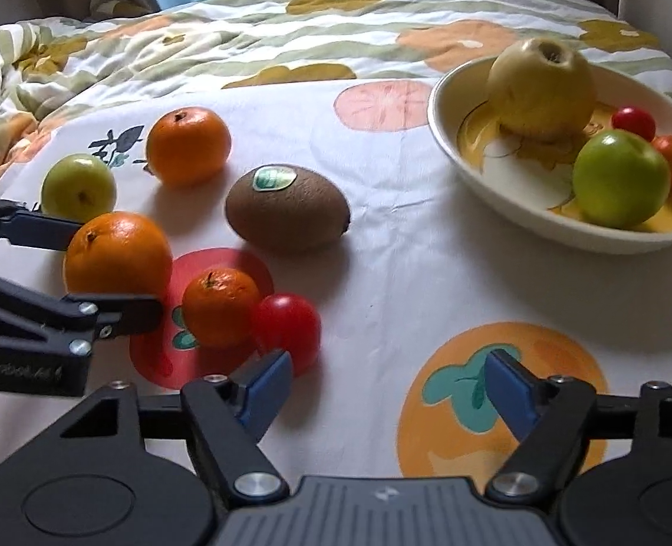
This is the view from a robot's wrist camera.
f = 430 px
Looking at this photo, what's the depth of the yellow pear located at (543, 87)? Use a full sentence. From the lens, the yellow pear located at (543, 87) is about 8.6 inches away.
distance the cream oval ceramic bowl located at (580, 236) and the persimmon-print cloth located at (391, 267)
Use a full sentence. A straight line from the cream oval ceramic bowl located at (580, 236) to the persimmon-print cloth located at (391, 267) would be 3.6 inches long.
Of the two, the cream oval ceramic bowl located at (580, 236) and the persimmon-print cloth located at (391, 267), which one is farther back? Use a full sentence. Between the cream oval ceramic bowl located at (580, 236) and the persimmon-print cloth located at (391, 267), the one lying at greater depth is the persimmon-print cloth.
Tell me how far into the scene the surface at (373, 338) sits, measured from the camera. Tell me briefly. The surface at (373, 338) is at a depth of 7.6 inches.
Is the surface at (380, 411) nearer to the camera than the surface at (315, 137), or the other way round? Use a full sentence. Of the surface at (315, 137) and the surface at (380, 411), the one in front from the camera's view is the surface at (380, 411).
